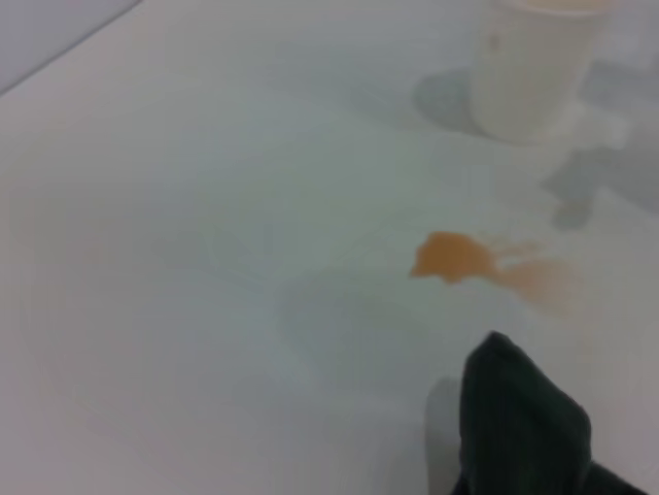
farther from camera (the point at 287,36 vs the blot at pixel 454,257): point at 287,36
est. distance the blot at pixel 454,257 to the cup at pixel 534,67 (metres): 0.107
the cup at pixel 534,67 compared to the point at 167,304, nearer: point at 167,304
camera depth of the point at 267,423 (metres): 0.237
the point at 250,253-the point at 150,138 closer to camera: point at 250,253
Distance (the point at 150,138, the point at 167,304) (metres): 0.121
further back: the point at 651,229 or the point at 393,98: point at 393,98
